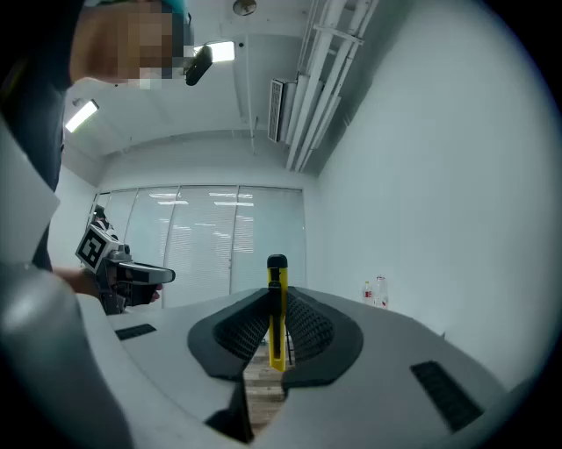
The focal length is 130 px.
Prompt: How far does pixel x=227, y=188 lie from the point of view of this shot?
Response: Around 2.16 m.

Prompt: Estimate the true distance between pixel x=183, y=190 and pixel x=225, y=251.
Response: Close to 1.36 m.

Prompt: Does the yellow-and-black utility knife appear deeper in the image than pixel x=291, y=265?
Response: No

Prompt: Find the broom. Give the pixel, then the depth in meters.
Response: I can't find the broom in this picture.

